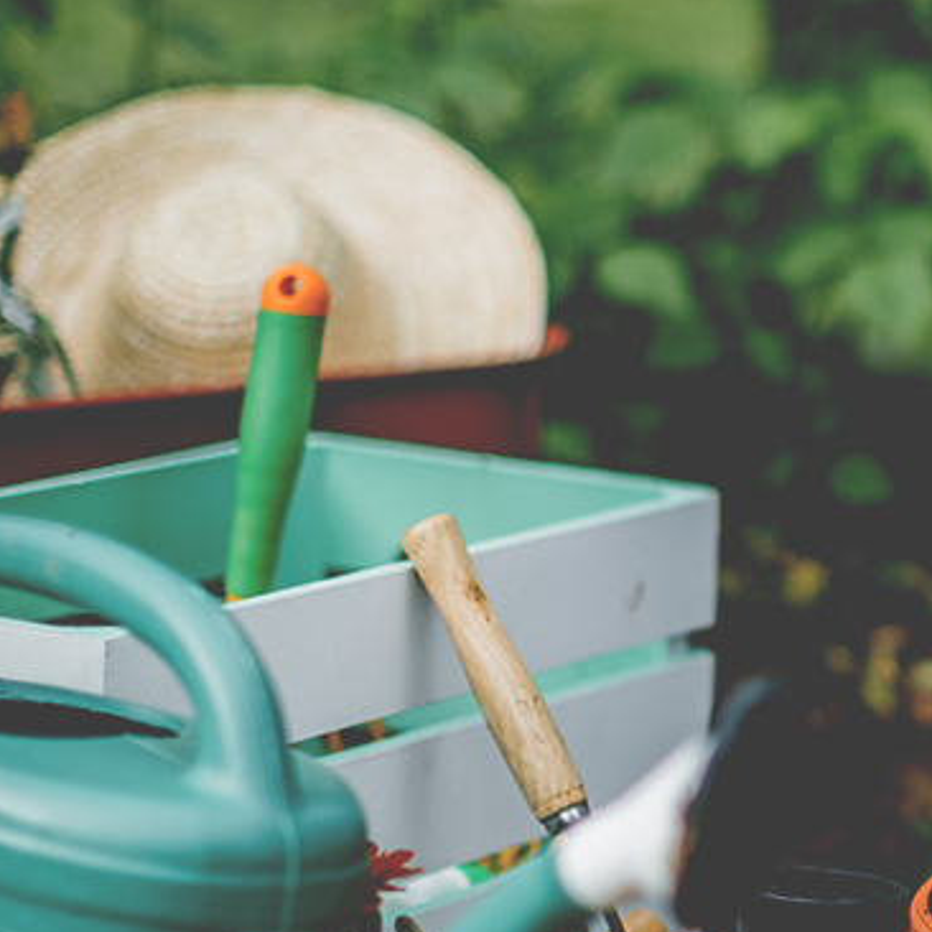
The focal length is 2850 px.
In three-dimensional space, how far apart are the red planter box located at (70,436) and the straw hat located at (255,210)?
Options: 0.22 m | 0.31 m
0.22 m
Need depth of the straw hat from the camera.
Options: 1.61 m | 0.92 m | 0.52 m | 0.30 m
1.61 m
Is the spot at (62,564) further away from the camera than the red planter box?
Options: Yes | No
No
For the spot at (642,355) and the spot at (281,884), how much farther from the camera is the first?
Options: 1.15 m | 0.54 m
1.15 m
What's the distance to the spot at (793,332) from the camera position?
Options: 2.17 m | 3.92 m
2.17 m
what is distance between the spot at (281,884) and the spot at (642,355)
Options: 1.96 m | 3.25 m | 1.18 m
1.18 m
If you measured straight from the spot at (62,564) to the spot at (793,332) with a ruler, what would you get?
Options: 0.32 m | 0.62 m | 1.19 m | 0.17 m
1.19 m
